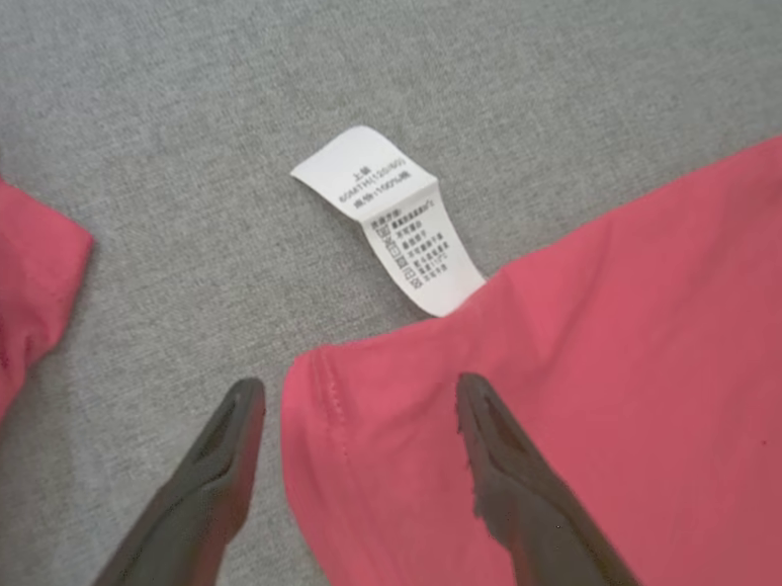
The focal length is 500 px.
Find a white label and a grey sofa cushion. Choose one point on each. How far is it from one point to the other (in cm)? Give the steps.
White label: pixel (361, 172), depth ≈ 13.5 cm
Grey sofa cushion: pixel (563, 81), depth ≈ 15.2 cm
Difference across the image ≈ 7.2 cm
Depth difference = 15.2 - 13.5 = 1.7 cm
Straight-line distance = √(difference across the image² + depth difference²) = √(7.2² + 1.7²) = 7.4 cm
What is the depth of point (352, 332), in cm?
13.6
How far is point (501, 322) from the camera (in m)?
0.14
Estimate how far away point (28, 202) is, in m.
0.13
